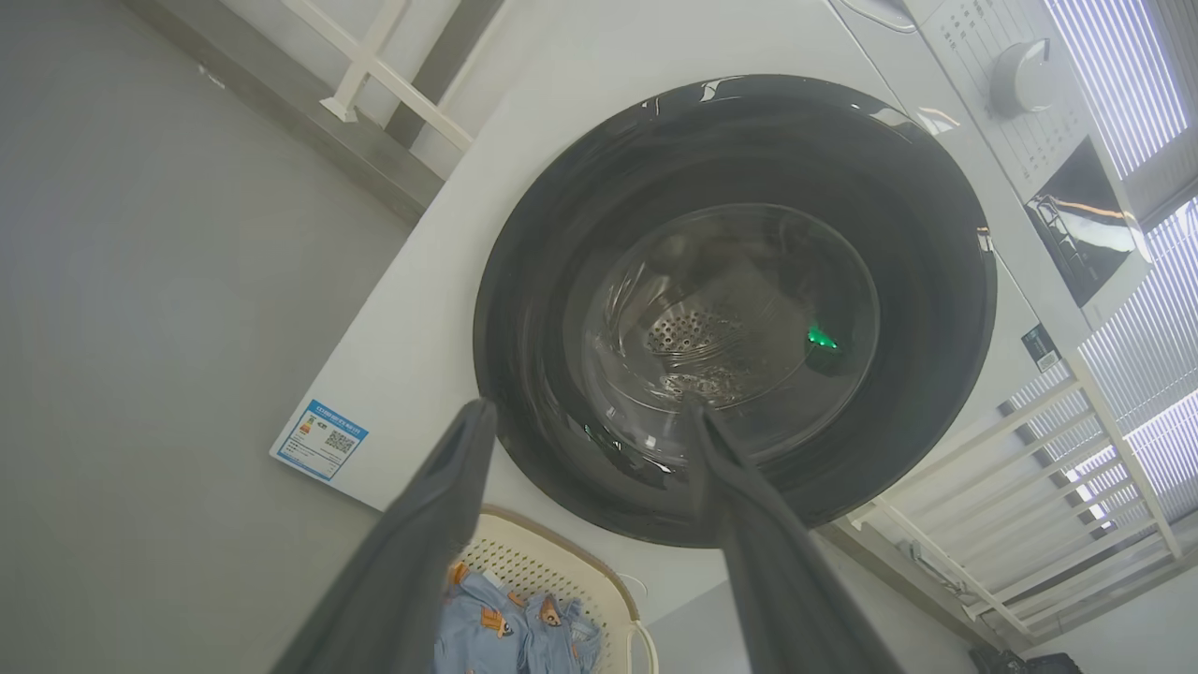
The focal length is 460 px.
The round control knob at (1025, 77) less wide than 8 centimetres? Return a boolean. true
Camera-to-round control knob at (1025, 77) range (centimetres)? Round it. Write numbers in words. thirty-two centimetres
